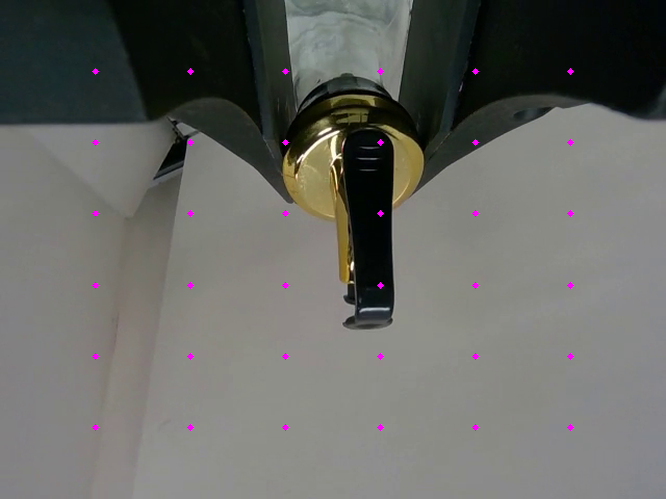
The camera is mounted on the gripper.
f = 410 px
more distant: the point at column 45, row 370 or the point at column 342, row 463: The point at column 45, row 370.
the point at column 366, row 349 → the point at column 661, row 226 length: 9.2 inches.
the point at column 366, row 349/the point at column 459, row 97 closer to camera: The point at column 459, row 97.
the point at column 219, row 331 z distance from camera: 15.7 inches.
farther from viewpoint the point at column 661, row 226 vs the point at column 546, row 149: The point at column 546, row 149.
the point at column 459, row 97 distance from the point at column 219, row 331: 14.5 inches.
